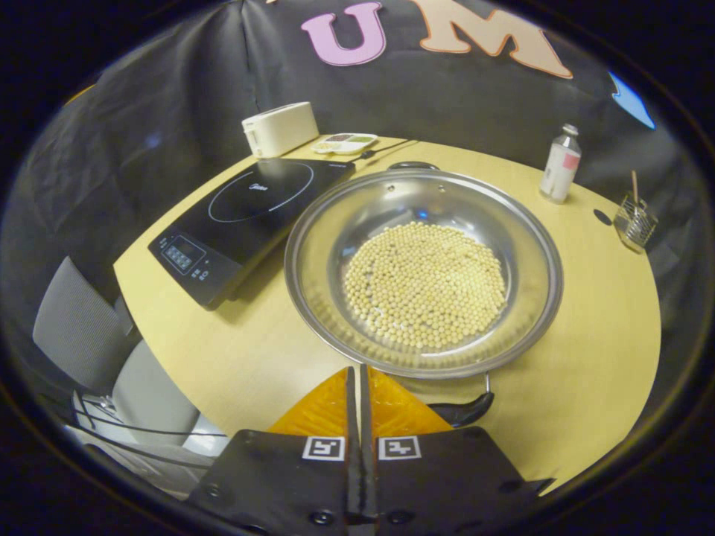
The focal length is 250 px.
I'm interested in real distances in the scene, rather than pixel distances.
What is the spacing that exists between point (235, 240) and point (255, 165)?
26.4 centimetres

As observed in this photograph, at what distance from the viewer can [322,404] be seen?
0.302 ft

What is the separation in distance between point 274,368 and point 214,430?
1.426ft

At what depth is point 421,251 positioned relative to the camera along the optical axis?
0.907ft

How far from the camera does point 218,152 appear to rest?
67.7 cm

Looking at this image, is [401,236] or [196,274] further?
[401,236]

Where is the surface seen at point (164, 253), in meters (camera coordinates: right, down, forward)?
(-0.263, -0.025, 0.245)

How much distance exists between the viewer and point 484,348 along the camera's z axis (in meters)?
0.179

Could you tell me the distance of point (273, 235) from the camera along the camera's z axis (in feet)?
0.840

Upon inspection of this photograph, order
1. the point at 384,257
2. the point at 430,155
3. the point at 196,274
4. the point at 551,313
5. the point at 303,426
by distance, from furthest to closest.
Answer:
1. the point at 430,155
2. the point at 384,257
3. the point at 196,274
4. the point at 551,313
5. the point at 303,426

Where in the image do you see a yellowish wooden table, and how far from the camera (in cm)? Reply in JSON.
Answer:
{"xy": [237, 350], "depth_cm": 21.0}

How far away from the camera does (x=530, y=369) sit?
6.67 inches

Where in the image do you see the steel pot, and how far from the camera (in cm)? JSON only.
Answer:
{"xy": [334, 223], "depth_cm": 25.9}

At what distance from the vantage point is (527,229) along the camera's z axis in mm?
212

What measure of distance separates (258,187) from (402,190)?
223 millimetres

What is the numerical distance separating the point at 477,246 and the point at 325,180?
0.786 ft

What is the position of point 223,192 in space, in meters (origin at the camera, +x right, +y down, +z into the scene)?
(-0.227, -0.147, 0.340)

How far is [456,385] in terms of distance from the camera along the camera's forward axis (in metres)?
0.176

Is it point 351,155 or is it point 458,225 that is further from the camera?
point 351,155
